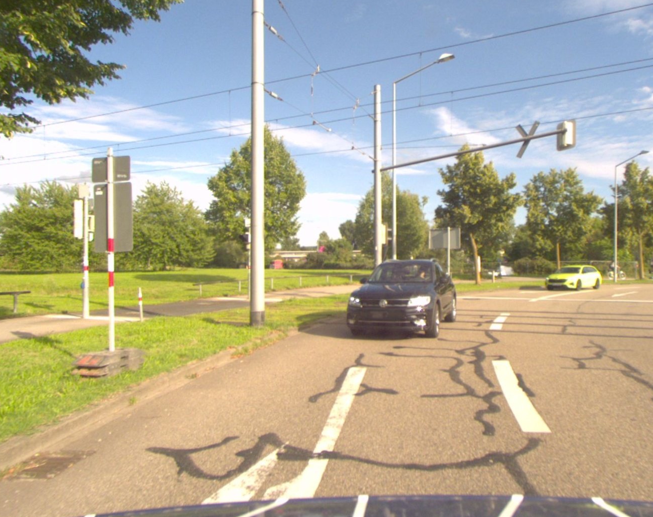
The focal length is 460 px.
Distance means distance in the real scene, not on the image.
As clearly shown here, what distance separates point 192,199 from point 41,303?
3503 cm

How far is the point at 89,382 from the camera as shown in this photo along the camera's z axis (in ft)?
18.7

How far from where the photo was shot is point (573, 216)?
109 feet

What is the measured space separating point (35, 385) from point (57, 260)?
151ft

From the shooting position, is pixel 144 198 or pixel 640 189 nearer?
pixel 640 189

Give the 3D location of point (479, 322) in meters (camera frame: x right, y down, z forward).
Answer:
(4.35, 1.78, 12.42)

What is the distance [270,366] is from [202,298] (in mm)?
14665

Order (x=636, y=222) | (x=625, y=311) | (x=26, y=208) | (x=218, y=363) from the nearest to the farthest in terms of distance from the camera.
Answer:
(x=218, y=363) < (x=625, y=311) < (x=636, y=222) < (x=26, y=208)

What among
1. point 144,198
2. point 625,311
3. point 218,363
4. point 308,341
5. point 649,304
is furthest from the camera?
point 144,198

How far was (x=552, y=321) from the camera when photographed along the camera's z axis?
12.1 m

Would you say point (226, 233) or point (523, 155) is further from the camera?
point (226, 233)

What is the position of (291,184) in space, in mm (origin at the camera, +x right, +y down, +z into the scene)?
(-2029, -4570, 28871)

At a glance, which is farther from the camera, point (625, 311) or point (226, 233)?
point (226, 233)

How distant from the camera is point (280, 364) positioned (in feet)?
25.4

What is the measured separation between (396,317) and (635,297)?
16.0 m

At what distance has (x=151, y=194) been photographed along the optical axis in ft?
168

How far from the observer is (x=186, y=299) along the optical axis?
21.7 m

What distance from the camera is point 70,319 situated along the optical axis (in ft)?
48.0

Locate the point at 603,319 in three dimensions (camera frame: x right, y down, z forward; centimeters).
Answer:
(786, 171, 1220)

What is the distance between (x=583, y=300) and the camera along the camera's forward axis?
60.9 ft

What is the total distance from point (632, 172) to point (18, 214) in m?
55.8

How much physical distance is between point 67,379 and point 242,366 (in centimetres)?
241

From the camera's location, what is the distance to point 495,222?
3075 cm
